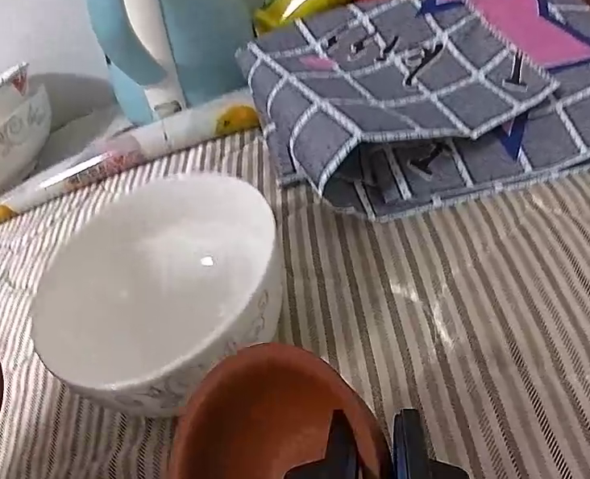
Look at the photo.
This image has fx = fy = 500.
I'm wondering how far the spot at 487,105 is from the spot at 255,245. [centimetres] 17.2 centimetres
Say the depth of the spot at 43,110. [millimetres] 459 millimetres
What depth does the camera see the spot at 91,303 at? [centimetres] 23.6 centimetres
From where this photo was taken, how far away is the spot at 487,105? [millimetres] 285 millimetres
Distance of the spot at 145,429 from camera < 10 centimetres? no
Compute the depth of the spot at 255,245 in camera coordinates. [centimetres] 22.2 centimetres
